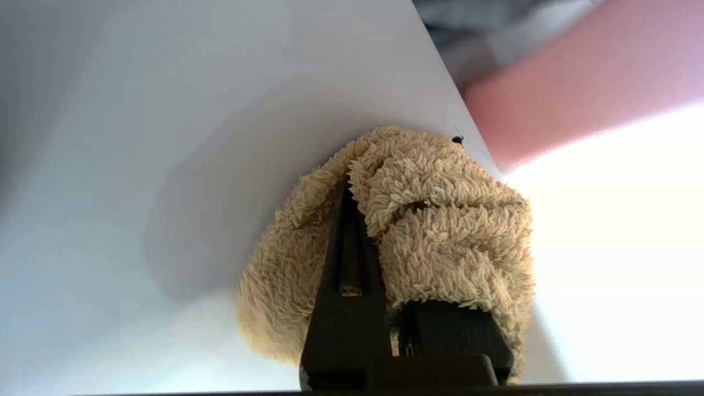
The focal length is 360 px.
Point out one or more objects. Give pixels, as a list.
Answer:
- sloped basin wall (165, 165)
- towel (440, 220)

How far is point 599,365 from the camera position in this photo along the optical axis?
19.8cm

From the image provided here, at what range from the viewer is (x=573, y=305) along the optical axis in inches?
7.64

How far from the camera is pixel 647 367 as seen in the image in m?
0.205

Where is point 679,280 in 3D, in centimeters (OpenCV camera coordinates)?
(19.3, 4.8, 20.7)

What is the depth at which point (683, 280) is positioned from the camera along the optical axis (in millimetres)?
208

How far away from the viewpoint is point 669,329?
20.6 centimetres

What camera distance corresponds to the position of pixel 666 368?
0.676ft

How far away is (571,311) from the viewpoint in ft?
0.635

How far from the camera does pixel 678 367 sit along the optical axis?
20.7 cm

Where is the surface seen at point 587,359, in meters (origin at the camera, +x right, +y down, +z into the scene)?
(0.131, 0.090, 0.196)

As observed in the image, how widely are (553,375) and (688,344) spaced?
3.59 inches
